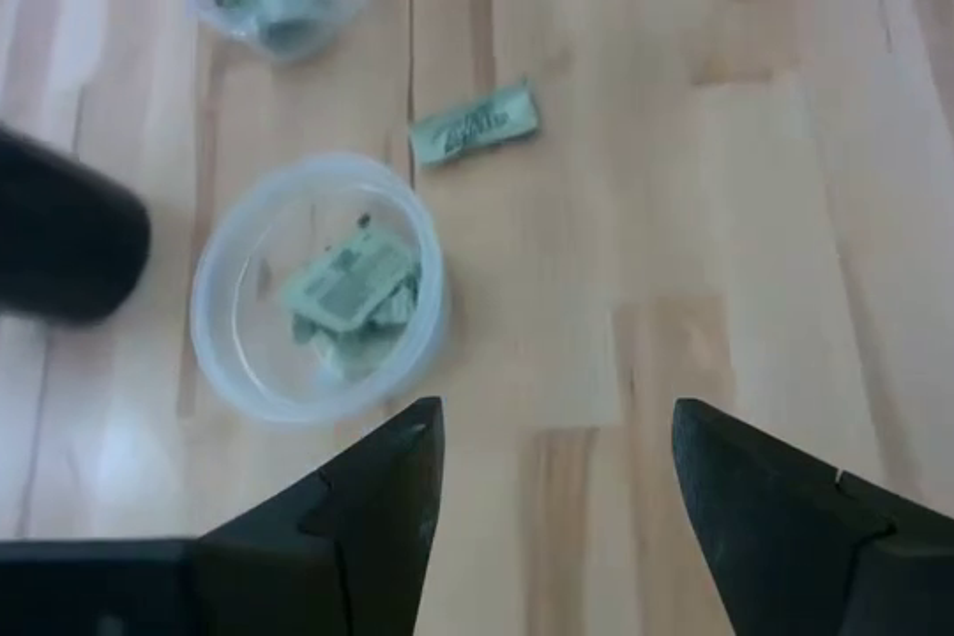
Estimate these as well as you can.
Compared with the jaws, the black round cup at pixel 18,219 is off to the left.
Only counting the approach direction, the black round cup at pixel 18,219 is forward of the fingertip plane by 152 millimetres.
